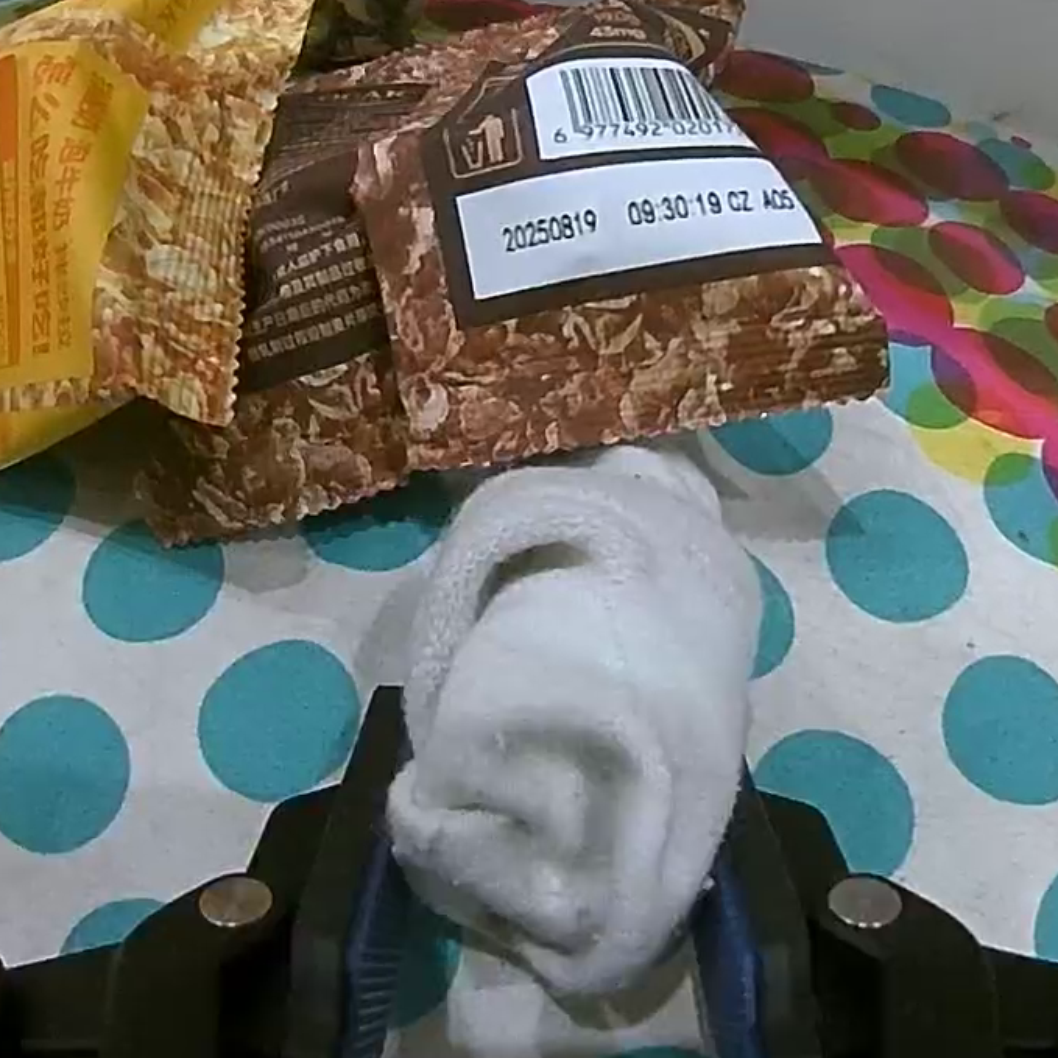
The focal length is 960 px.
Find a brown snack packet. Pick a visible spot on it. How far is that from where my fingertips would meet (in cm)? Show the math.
Where the fingertips would meet: pixel (553, 741), depth ~ 12.9 cm
Brown snack packet: pixel (594, 265), depth ~ 12.5 cm
Ahead = object depth - fingertip depth = 12.5 - 12.9 = -0.4 cm
Right of the fingertips ~ 0.5 cm
Down from the fingertips ~ -6.5 cm
Total distance = sqrt(ahead**2 + right**2 + down**2) = sqrt((-0.4)**2 + 0.5**2 + (-6.5)**2) = 6.5 cm
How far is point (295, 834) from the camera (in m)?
0.091
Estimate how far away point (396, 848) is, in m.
0.088
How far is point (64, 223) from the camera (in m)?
0.117
